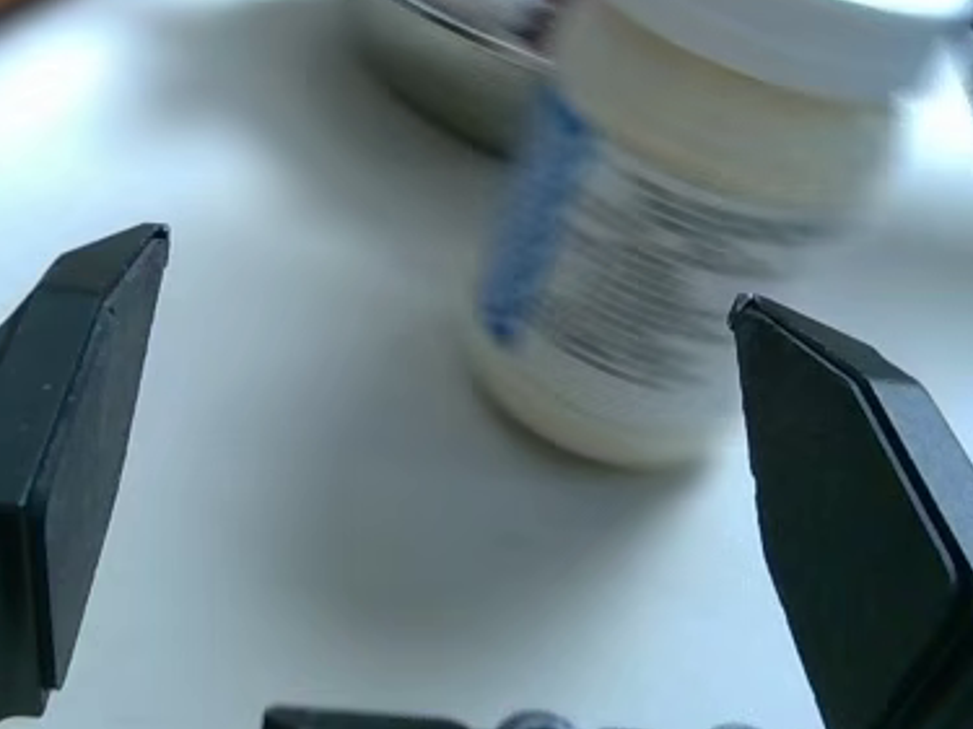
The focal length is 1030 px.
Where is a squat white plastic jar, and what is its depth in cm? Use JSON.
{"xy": [748, 27], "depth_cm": 17.9}
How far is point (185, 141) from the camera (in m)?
0.31
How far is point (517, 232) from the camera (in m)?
0.23
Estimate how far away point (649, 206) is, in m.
0.20
